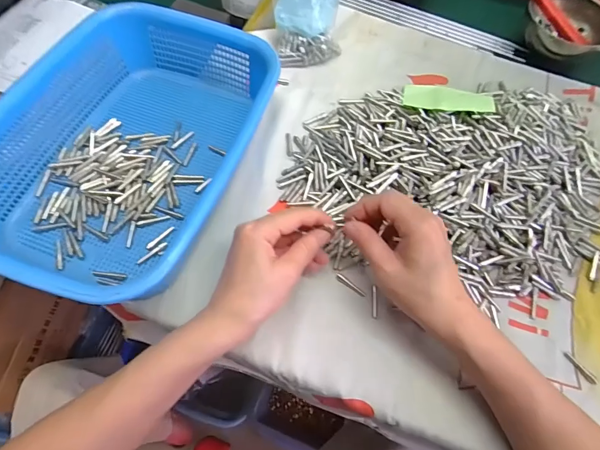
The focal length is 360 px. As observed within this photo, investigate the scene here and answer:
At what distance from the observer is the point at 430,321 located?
0.254 metres

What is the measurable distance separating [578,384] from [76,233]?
446mm

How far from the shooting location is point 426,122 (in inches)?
14.99

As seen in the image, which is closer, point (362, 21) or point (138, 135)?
point (138, 135)

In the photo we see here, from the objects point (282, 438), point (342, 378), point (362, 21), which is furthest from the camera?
point (282, 438)

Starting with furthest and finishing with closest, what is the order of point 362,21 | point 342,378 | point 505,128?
1. point 362,21
2. point 505,128
3. point 342,378

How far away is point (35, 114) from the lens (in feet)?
1.107

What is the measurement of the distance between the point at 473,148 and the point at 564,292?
0.506ft

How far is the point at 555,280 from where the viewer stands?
0.328 metres

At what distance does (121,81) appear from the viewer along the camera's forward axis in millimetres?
404

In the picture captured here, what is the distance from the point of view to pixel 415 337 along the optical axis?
0.303 metres

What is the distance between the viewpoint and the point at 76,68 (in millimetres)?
357

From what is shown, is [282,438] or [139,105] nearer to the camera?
[139,105]

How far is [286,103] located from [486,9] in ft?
1.273

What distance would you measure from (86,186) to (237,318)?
212mm

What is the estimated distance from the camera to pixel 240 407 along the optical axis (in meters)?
0.927

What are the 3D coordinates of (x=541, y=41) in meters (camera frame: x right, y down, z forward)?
(0.298, -0.226, 0.444)

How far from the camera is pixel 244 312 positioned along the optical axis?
0.848 ft

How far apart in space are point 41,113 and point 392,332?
1.236 feet

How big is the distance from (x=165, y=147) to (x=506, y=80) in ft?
1.349

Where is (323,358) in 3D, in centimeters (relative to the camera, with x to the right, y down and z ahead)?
(1.9, 10.9, 29.8)

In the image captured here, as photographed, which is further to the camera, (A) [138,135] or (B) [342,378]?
(A) [138,135]

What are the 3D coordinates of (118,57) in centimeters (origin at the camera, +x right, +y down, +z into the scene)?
(-19.4, -17.9, 38.9)
